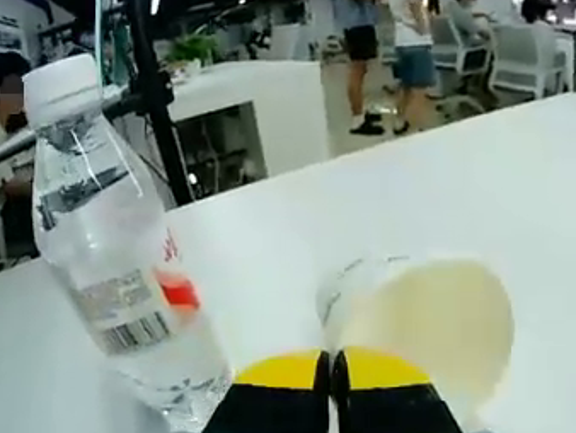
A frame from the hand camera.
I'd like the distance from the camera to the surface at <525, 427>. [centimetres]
12.2
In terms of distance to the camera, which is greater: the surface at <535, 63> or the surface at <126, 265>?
surface at <535, 63>
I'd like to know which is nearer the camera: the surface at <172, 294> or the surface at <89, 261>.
surface at <89, 261>
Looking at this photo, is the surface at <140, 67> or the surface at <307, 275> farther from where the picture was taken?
surface at <140, 67>
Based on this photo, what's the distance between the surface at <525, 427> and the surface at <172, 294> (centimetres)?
16.9
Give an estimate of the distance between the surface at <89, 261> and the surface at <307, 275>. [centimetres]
18.0
